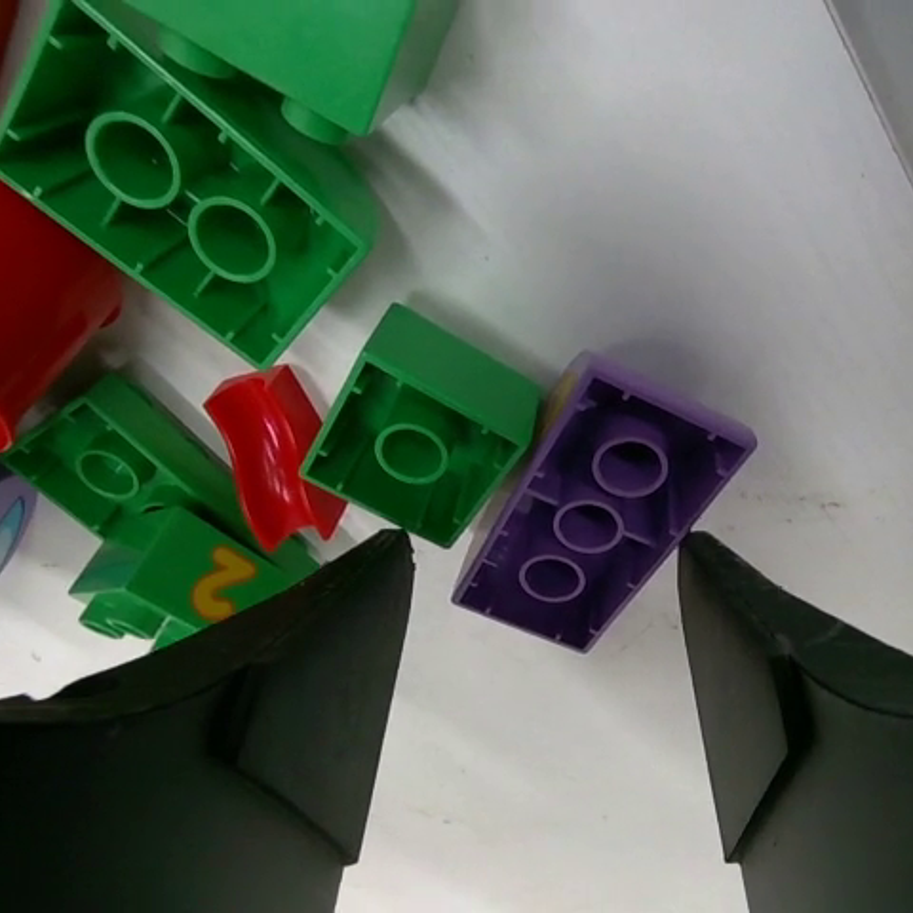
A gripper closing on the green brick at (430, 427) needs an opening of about 3.0 centimeters.
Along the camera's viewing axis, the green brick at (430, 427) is 12.8 centimeters out.
